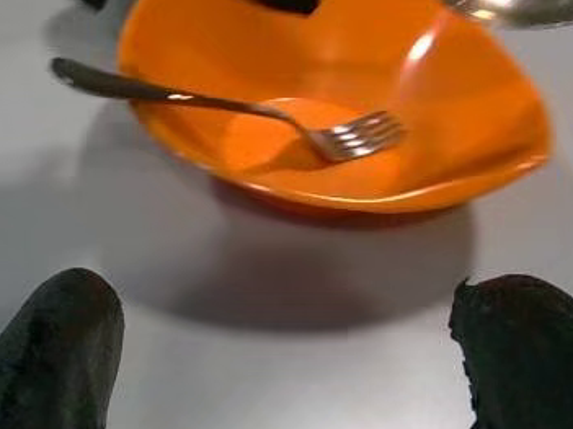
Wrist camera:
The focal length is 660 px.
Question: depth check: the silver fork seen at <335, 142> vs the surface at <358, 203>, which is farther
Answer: silver fork seen at <335, 142>

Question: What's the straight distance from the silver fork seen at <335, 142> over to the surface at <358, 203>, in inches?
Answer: 3.8

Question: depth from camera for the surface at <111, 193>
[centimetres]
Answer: 29.5

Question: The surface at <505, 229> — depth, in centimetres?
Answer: 31.3

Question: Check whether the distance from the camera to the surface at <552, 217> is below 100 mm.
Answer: No.

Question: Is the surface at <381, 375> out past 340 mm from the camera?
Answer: No.

